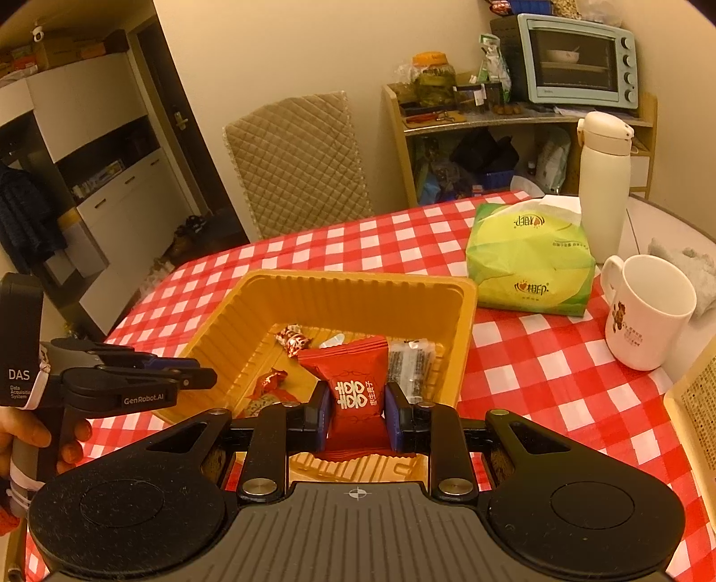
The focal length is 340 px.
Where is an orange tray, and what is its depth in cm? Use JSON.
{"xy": [235, 342], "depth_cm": 36.5}
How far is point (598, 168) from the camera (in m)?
0.278
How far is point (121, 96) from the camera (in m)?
1.819
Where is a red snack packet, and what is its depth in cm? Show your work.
Pixel: (354, 368)
Endpoints: (342, 345), (353, 458)
Size in pixels = √((353 - 342)² + (458 - 345)²) = 114 px
Actual size ≈ 4.6 cm
Distance = focal length · actual size / size in pixels = 340 · 4.6 / 114 = 13.7 cm
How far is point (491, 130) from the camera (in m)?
1.019
